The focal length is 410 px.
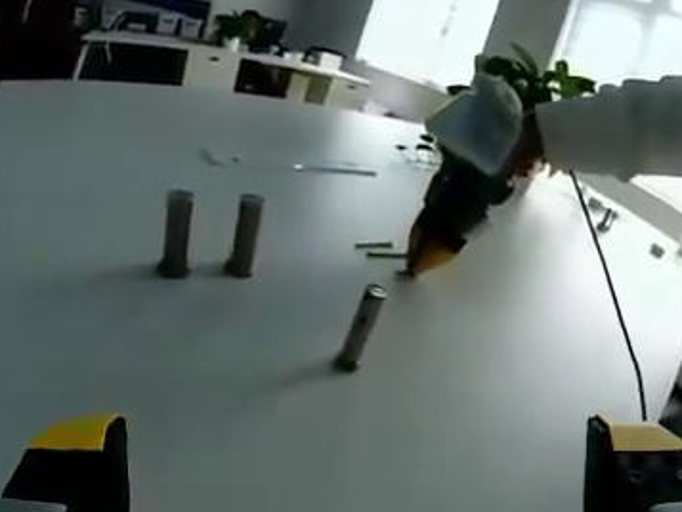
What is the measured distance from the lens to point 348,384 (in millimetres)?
252

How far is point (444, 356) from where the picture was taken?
305 mm

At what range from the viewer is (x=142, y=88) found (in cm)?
83.4

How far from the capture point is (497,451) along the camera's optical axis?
22.9cm

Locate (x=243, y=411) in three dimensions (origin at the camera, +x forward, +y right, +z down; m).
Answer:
(0.210, -0.054, 0.087)

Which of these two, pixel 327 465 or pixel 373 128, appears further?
pixel 373 128

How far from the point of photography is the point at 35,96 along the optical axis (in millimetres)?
603

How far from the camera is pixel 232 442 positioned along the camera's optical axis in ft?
0.624

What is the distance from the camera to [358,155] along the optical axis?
77.4 centimetres

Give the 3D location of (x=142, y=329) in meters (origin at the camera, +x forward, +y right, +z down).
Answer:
(0.237, -0.128, 0.048)

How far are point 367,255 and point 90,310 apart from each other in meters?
0.270

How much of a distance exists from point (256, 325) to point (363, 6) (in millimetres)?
4651

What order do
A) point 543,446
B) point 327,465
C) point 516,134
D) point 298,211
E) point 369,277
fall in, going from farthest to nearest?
point 298,211 → point 369,277 → point 516,134 → point 543,446 → point 327,465

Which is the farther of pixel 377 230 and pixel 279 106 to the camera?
pixel 279 106

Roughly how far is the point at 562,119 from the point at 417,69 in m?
3.554

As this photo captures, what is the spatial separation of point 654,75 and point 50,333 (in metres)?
2.861

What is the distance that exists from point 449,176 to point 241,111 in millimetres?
637

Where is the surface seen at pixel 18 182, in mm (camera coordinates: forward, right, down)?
(329, -348, -77)

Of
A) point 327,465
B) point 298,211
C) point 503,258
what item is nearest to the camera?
point 327,465

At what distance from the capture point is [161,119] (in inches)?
25.46

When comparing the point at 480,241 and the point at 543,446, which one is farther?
the point at 480,241

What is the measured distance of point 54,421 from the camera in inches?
6.17

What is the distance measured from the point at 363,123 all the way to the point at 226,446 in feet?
3.526
